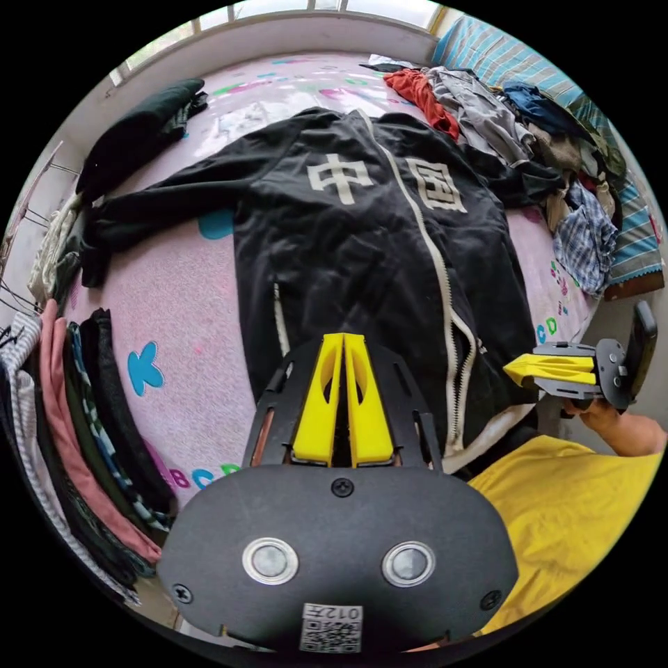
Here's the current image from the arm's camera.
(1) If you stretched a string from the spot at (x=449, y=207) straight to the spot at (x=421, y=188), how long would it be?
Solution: Approx. 6.2 centimetres.
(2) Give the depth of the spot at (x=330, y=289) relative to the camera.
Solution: Approx. 23.5 centimetres.
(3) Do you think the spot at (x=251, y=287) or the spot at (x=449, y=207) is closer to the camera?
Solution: The spot at (x=251, y=287).
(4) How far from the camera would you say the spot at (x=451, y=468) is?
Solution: Approx. 25.8 centimetres.
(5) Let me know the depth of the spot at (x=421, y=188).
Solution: Approx. 26.2 centimetres.
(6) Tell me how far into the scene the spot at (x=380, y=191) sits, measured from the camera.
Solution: Approx. 23.9 centimetres.
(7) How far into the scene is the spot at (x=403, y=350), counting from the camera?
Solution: Approx. 23.1 centimetres.
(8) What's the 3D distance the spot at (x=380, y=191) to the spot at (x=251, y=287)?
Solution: Approx. 23.3 centimetres.
